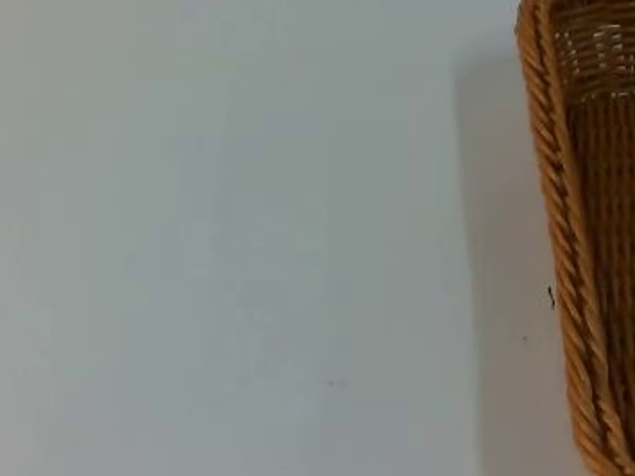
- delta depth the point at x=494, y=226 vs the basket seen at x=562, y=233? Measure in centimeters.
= 8.8
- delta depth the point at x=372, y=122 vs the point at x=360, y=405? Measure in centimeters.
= 11.5
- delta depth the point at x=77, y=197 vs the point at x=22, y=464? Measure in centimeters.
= 9.8
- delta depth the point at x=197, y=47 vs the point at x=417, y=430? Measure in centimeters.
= 16.4
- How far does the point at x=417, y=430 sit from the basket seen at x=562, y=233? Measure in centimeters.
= 9.9
